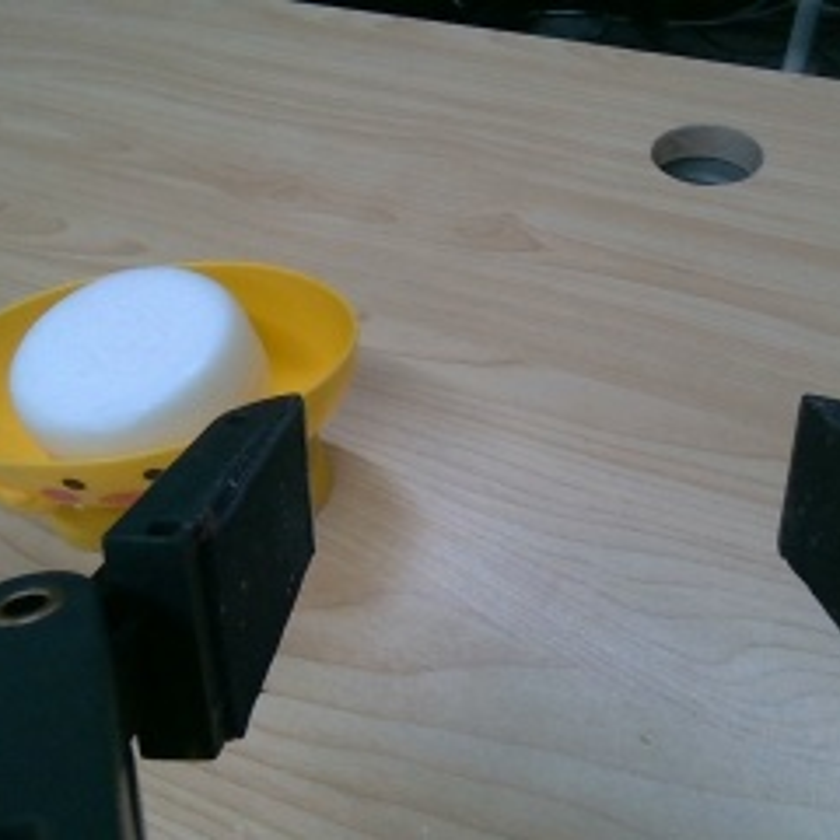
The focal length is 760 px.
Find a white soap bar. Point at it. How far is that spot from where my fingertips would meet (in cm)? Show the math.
Where the fingertips would meet: pixel (545, 464), depth ≈ 11.2 cm
White soap bar: pixel (138, 358), depth ≈ 19.7 cm
Forward = object depth - fingertip depth = 19.7 - 11.2 = 8.5 cm
Right of the fingertips ≈ -9.9 cm
Down from the fingertips ≈ -2.2 cm
Total distance = sqrt(forward^2 + right^2 + down^2) = sqrt(8.5^2 + (-9.9)^2 + (-2.2)^2) = 13.2 cm
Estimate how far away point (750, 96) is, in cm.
37.5
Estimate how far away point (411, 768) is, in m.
0.189
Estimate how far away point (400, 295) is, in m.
0.302
